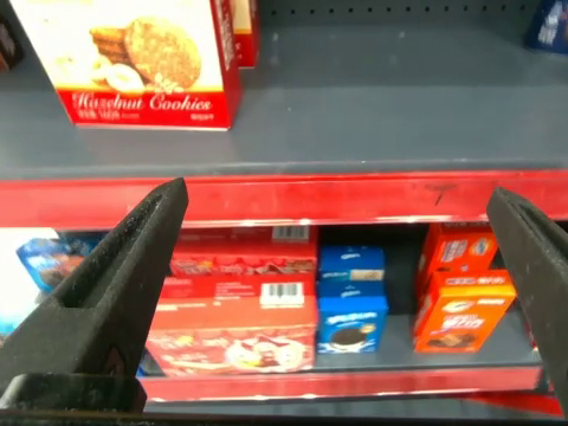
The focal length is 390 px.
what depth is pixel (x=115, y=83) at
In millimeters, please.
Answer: 336 mm.
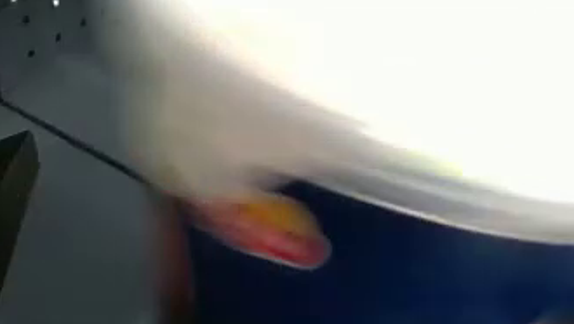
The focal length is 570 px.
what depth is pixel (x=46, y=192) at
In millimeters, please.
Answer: 260 mm.
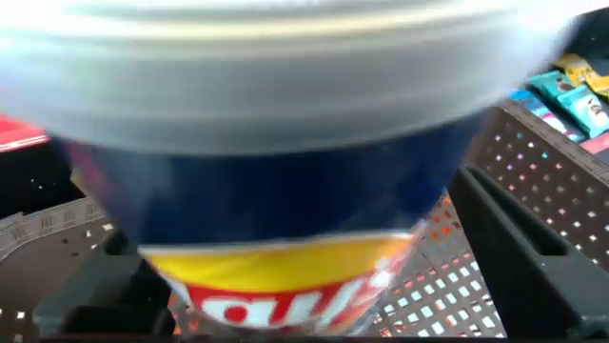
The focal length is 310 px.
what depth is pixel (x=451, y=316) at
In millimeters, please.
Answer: 215 mm.
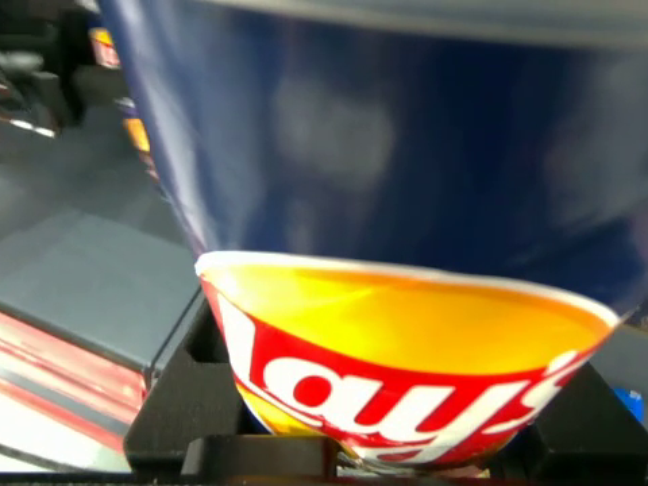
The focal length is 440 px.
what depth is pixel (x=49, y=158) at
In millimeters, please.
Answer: 527 mm.
